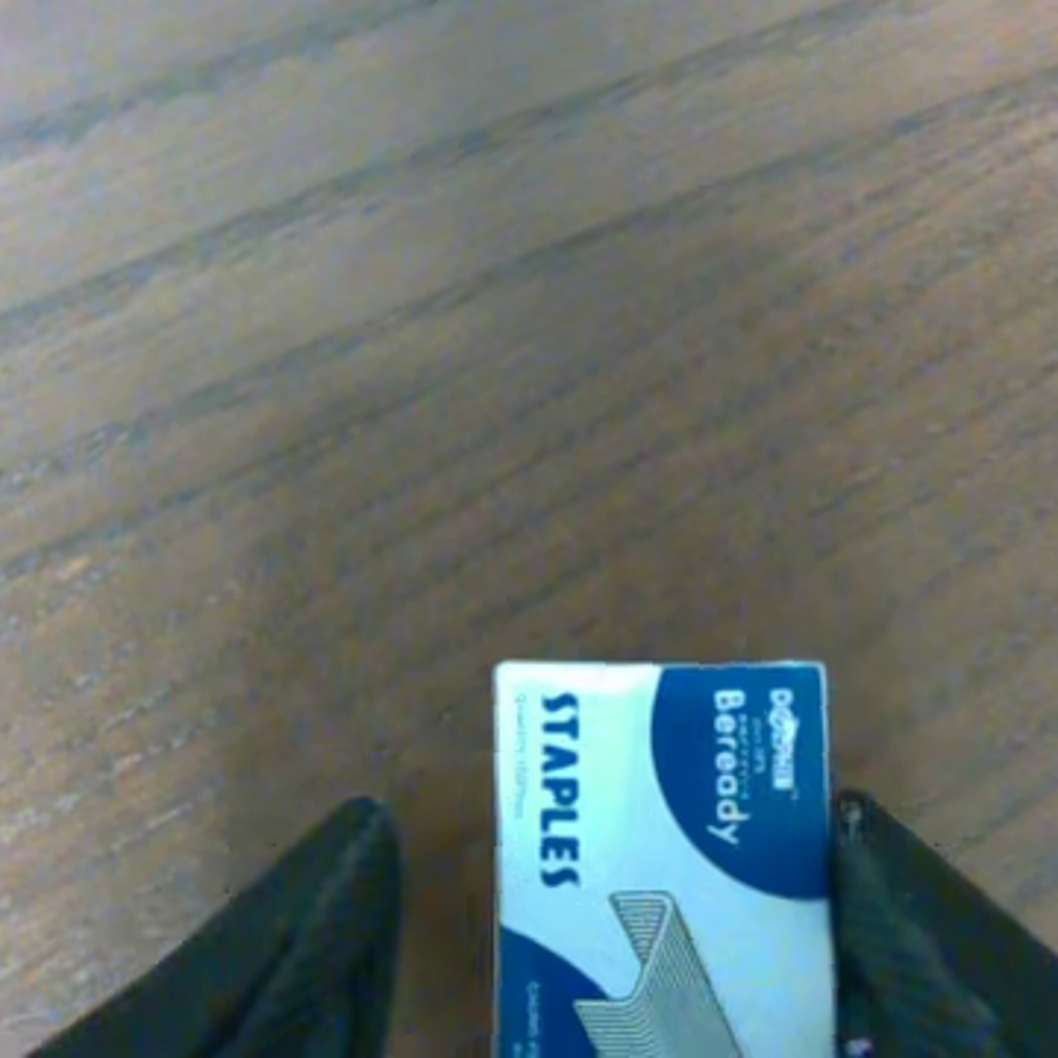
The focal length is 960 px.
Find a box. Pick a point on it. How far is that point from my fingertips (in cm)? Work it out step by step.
Where the fingertips would meet: pixel (594, 874), depth ≈ 9.5 cm
Box: pixel (659, 759), depth ≈ 8.3 cm
Ahead = object depth - fingertip depth = 8.3 - 9.5 = -1.2 cm
Right of the fingertips ≈ 0.6 cm
Down from the fingertips ≈ -1.4 cm
Total distance = √(ahead² + right² + down²) = √((-1.2)² + 0.6² + (-1.4)²) = 1.9 cm
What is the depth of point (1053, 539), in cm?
10.2
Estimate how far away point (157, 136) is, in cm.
11.3
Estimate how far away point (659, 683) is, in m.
0.084
